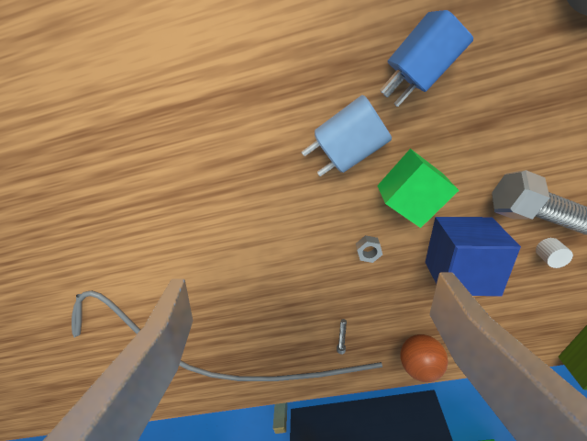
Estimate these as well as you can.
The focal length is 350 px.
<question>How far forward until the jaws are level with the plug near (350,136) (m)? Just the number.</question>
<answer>0.12</answer>
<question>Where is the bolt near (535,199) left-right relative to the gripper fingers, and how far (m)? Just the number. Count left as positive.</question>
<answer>-0.16</answer>
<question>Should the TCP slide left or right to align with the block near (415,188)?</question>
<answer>right</answer>
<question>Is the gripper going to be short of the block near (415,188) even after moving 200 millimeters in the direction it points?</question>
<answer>No.</answer>
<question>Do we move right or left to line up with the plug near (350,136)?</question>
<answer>right</answer>
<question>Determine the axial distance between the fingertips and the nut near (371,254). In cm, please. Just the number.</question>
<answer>14</answer>
